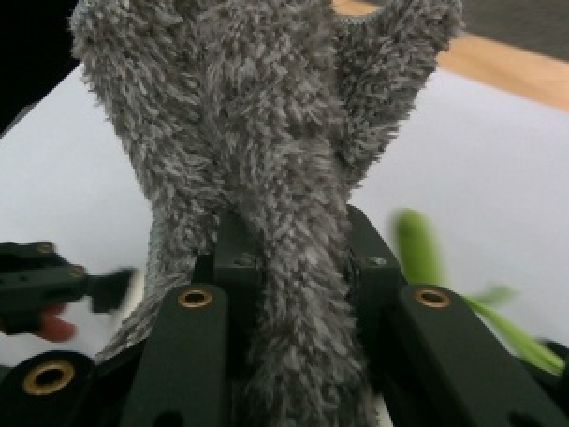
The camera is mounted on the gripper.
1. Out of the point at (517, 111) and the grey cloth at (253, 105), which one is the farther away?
point at (517, 111)
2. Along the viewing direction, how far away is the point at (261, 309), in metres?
0.077
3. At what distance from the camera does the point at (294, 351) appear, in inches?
2.8
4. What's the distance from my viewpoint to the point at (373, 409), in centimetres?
7.2
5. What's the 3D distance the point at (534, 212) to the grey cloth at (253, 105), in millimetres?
262
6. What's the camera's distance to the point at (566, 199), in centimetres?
28.2
